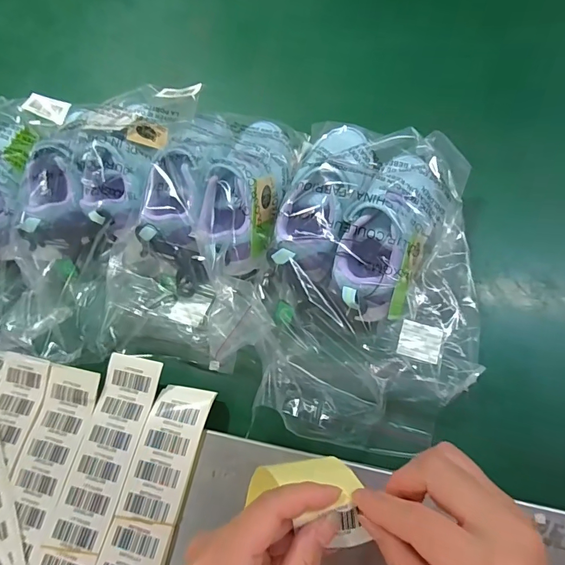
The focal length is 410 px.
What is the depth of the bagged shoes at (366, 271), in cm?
38.7
